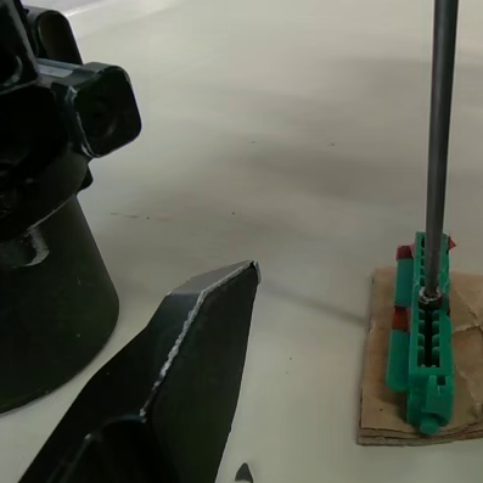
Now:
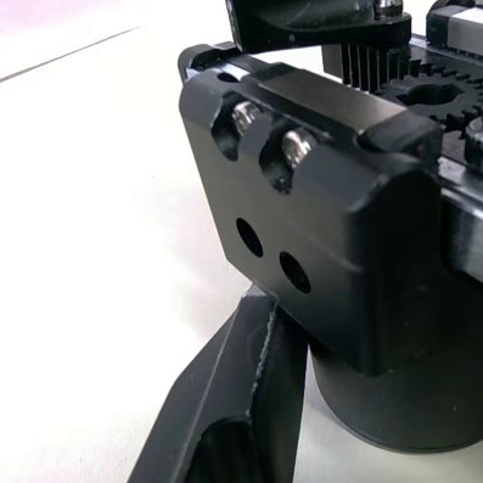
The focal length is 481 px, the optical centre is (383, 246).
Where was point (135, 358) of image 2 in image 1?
out of view
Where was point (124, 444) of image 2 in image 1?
out of view
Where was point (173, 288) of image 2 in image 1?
out of view
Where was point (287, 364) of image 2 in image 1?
on the gripper
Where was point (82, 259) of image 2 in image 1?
out of view
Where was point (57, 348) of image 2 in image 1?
out of view
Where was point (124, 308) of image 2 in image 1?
out of view
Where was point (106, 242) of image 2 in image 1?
out of view
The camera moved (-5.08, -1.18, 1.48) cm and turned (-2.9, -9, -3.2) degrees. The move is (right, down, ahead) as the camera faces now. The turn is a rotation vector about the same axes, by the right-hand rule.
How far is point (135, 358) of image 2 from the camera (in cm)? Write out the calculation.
Same point in image 1: out of view, so can't triangulate
Depth ≈ 10.5 cm
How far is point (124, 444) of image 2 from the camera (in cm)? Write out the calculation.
Same point in image 1: out of view, so can't triangulate
Depth ≈ 9.1 cm
